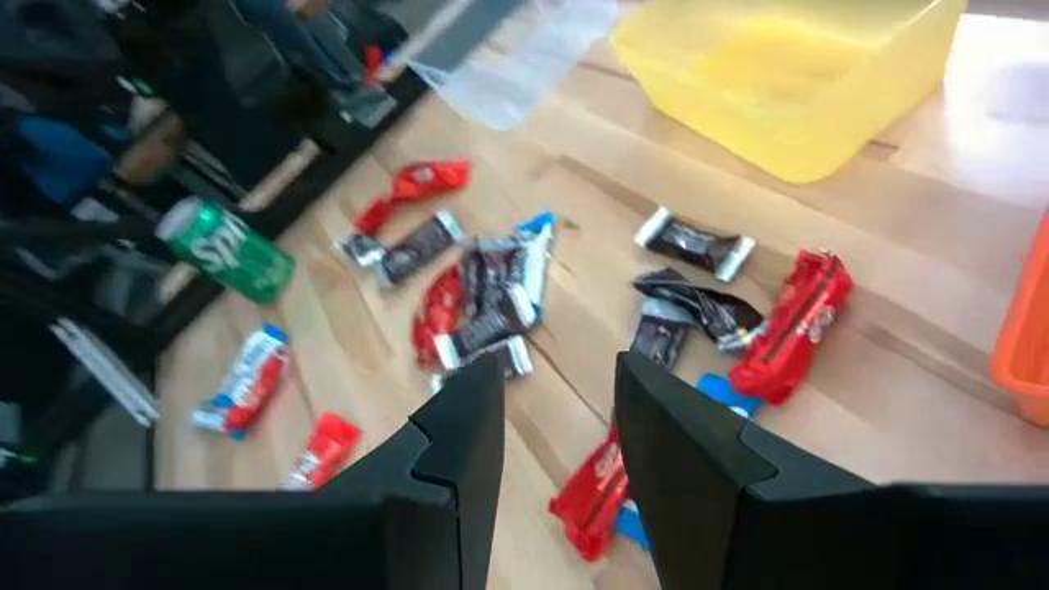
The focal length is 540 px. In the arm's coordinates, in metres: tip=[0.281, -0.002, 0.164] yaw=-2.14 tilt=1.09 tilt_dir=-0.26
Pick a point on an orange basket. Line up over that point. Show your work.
Orange basket: pixel (1021, 349)
Going straight down, the gripper lands at: (752, 546)
Offset right in the image: about 0.112 m
Offset up in the image: about 0.046 m
Image right, in the arm's axes = (cos(yaw), sin(yaw)) = (cos(-2.14), sin(-2.14)) = (-0.539, -0.842)
Image up, in the arm's axes = (-sin(yaw), cos(yaw)) = (0.842, -0.539)
Move = offset right * image right + offset up * image up = 0.112 * (-0.539, -0.842) + 0.046 * (0.842, -0.539) = (-0.022, -0.119) m
New position = tip + move = (0.281, -0.002) + (-0.022, -0.119) = (0.259, -0.121) m
Length of the move = sqrt((-0.022)^2 + (-0.119)^2) = 0.121 m
Lined up before moving (within 0.02 m)? 0.121 >= 0.02, so no
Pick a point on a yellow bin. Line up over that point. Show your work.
Yellow bin: pixel (789, 76)
Going straight down, the gripper lands at: (752, 546)
Offset right in the image: about 0.096 m
Offset up in the image: about 0.287 m
Image right, in the arm's axes = (cos(yaw), sin(yaw)) = (cos(-2.14), sin(-2.14)) = (-0.539, -0.842)
Image up, in the arm's axes = (-sin(yaw), cos(yaw)) = (0.842, -0.539)
Move = offset right * image right + offset up * image up = 0.096 * (-0.539, -0.842) + 0.287 * (0.842, -0.539) = (0.190, -0.236) m
New position = tip + move = (0.281, -0.002) + (0.190, -0.236) = (0.471, -0.238) m
Length of the move = sqrt(0.190^2 + (-0.236)^2) = 0.303 m
Lined up before moving (within 0.02 m)? 0.303 >= 0.02, so no
